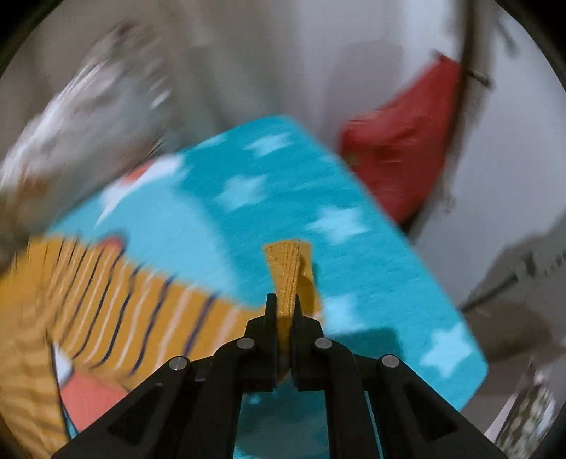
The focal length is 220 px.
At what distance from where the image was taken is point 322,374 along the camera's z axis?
0.064m

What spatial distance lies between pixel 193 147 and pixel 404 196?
1.448ft

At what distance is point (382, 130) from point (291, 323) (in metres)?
0.410

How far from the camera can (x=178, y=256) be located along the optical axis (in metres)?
0.194

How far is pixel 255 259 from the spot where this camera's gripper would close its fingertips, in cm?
6.6

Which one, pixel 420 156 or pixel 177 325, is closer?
pixel 177 325

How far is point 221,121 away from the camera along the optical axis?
0.330 meters

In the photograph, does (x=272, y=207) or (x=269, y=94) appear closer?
(x=272, y=207)

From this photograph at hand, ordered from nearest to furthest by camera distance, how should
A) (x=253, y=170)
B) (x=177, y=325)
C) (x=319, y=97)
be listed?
(x=177, y=325)
(x=253, y=170)
(x=319, y=97)

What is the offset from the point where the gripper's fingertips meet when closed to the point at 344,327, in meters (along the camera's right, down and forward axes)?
(0.048, 0.029, 0.020)

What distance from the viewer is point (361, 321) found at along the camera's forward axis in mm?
151

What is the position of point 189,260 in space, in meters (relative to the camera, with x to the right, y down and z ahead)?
(-0.086, 0.018, 0.191)

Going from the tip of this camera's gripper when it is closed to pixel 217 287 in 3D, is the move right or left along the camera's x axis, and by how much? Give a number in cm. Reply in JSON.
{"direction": "left", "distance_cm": 5.4}

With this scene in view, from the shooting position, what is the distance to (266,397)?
0.400ft

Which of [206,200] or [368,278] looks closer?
[368,278]

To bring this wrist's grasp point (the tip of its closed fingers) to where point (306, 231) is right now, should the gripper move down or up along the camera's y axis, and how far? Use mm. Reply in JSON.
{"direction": "up", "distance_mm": 45}

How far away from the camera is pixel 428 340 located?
13.3 cm

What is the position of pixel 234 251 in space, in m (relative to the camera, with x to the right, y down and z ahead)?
(-0.041, 0.010, 0.193)

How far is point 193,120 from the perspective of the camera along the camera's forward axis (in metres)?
0.306

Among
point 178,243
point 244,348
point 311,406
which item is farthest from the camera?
point 178,243

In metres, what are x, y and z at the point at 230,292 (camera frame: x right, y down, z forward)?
(-0.041, 0.042, 0.171)

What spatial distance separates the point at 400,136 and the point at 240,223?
353 millimetres

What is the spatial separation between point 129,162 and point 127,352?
30.5cm

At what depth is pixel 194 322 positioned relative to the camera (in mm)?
156

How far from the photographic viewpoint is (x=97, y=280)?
17.7 centimetres

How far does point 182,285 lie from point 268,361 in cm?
13.4

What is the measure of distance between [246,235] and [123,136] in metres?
0.273
